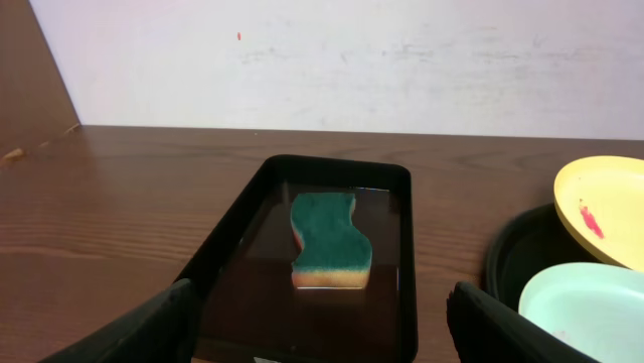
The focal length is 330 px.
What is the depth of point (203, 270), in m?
0.294
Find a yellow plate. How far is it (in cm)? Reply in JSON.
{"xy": [600, 180], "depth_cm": 38.5}
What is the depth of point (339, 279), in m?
0.293
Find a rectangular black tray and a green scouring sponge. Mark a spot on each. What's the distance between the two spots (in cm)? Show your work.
Rectangular black tray: at (274, 322), depth ~ 27.2 cm
Green scouring sponge: at (332, 265), depth ~ 29.2 cm
Gap in the image plane ~ 6.5 cm
Depth gap = 29.2 - 27.2 = 2.0 cm
Total distance = sqrt(gap in the image plane**2 + depth gap**2) = sqrt(6.5**2 + 2.0**2) = 6.8 cm
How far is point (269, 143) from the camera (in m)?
0.575
